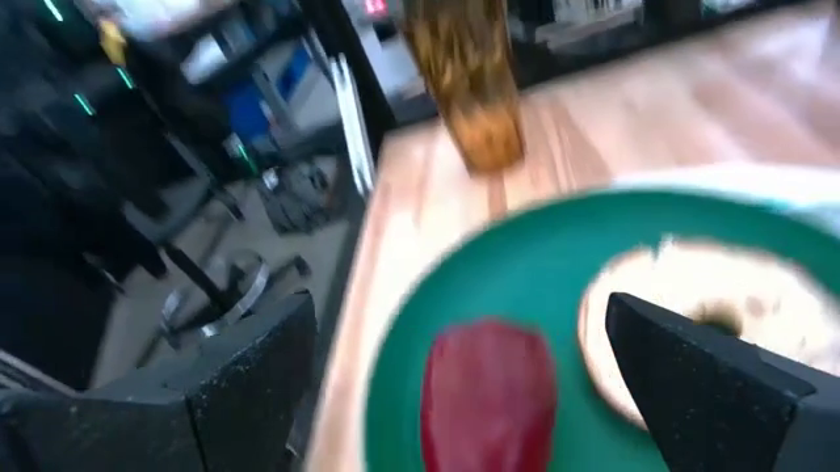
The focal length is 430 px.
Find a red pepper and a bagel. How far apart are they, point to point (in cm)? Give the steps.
Red pepper: at (488, 407), depth ≈ 17.3 cm
Bagel: at (722, 283), depth ≈ 21.2 cm
Difference across the image ≈ 13.2 cm
Depth difference = 21.2 - 17.3 = 3.9 cm
Total distance = √(difference across the image² + depth difference²) = √(13.2² + 3.9²) = 13.8 cm
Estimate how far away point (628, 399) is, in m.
0.19
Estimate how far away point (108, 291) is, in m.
2.23
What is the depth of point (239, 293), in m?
1.87
